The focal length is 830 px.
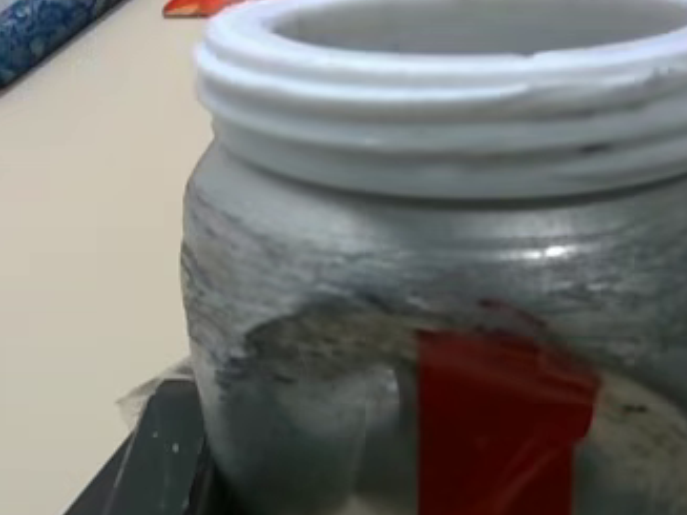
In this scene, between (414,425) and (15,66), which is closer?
(414,425)

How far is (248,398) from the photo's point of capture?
63 mm

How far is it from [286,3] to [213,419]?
0.037m

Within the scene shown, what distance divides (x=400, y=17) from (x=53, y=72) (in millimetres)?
661

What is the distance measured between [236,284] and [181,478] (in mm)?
18

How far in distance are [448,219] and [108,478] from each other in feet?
0.120

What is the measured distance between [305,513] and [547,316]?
25 millimetres

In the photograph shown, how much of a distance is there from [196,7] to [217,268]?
641 millimetres

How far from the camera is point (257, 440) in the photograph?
6.4cm

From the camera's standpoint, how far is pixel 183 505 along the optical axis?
0.065 metres

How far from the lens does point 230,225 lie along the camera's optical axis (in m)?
0.062

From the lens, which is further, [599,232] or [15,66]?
[15,66]

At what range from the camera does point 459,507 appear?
0.059 metres

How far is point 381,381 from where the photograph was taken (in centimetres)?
5.8

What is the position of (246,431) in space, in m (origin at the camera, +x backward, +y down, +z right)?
(-0.064, 0.014, -0.008)

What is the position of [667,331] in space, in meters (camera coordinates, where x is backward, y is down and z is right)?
(-0.055, 0.005, 0.022)

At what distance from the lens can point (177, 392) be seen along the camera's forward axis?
7.8 centimetres

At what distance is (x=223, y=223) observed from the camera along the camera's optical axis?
62 mm

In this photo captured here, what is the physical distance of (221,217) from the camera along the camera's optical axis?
6.2 centimetres

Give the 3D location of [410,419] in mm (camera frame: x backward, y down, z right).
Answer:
(-58, 11, 5)

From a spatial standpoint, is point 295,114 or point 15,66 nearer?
point 295,114
